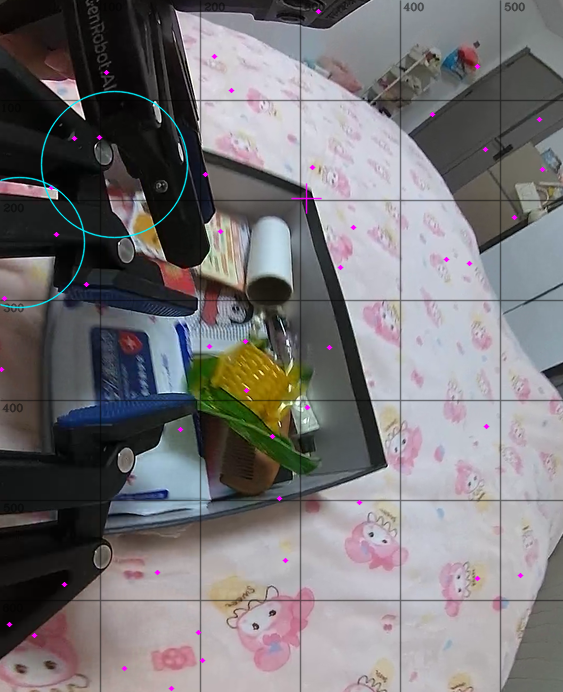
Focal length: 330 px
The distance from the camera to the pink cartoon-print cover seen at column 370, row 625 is 0.23 m.
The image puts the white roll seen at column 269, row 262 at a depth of 0.29 m.
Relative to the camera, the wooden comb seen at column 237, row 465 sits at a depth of 0.23 m.
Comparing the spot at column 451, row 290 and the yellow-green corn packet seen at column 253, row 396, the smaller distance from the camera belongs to the yellow-green corn packet seen at column 253, row 396.
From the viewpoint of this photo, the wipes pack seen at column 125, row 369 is 0.19 m away.
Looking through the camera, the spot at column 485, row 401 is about 0.63 m away.
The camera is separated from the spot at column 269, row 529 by 0.25 m.
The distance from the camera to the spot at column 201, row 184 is 0.15 m.
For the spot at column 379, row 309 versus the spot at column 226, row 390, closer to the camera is the spot at column 226, row 390.
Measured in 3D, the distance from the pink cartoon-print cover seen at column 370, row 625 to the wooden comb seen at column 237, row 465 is 0.22 m.
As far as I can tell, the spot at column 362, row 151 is 0.77 m from the camera.
